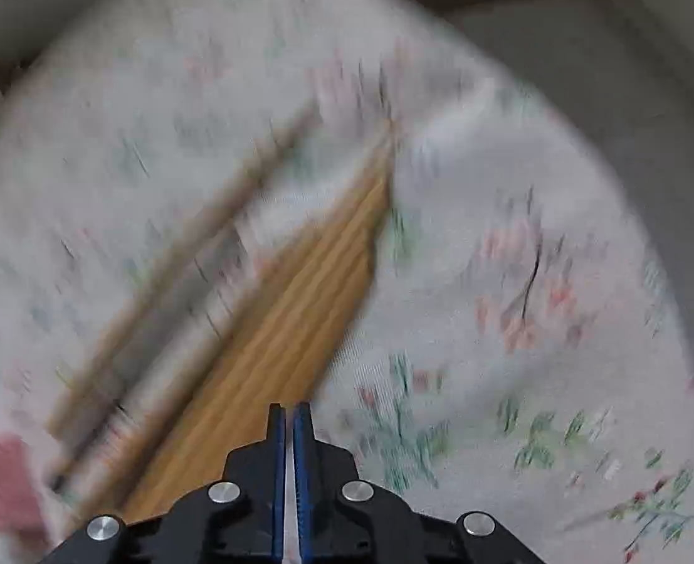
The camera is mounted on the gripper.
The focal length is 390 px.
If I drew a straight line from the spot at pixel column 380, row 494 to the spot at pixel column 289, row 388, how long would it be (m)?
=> I'd say 0.068 meters.
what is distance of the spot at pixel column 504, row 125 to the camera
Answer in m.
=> Roughly 0.139 meters from the viewpoint.
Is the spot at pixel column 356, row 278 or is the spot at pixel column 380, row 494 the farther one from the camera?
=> The spot at pixel column 356, row 278 is further.
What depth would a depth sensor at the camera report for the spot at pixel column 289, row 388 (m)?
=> The spot at pixel column 289, row 388 sits about 0.137 meters away.
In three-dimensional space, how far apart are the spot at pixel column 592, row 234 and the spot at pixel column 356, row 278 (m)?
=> 0.090 meters
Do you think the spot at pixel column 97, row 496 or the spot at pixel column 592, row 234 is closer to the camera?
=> The closer one is the spot at pixel column 592, row 234.
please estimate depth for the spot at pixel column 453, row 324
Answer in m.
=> About 0.127 meters from the camera.
